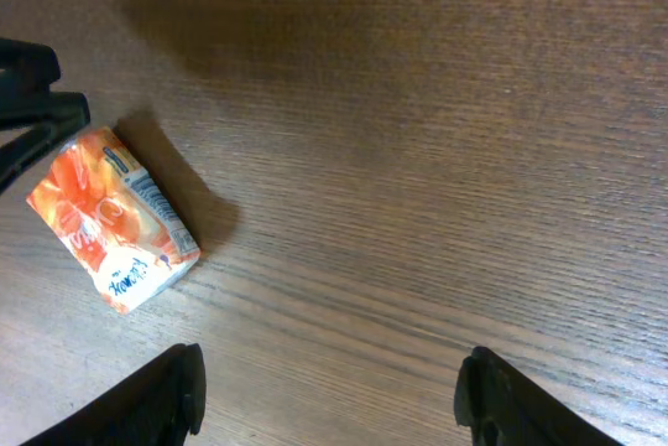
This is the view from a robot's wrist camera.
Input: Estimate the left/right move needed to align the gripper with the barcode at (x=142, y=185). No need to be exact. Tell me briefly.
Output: Probably 83 mm to the left.
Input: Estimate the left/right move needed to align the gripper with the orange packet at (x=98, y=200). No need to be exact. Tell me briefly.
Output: Probably 100 mm to the left.
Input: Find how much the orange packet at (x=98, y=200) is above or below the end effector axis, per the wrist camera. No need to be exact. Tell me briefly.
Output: 6 mm up relative to the gripper axis.
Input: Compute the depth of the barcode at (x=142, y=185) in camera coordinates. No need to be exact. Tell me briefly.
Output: I'd say 181 mm.
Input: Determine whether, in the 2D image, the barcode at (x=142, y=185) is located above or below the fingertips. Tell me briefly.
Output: In the 2D image, the barcode at (x=142, y=185) is above the fingertips.
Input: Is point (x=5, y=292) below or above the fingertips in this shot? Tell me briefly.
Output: In the shot, point (x=5, y=292) is above the fingertips.
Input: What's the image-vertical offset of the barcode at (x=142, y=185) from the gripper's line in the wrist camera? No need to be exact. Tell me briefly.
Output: You need 11 mm up.
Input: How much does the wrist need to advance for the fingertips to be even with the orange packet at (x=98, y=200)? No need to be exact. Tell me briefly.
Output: 92 mm.
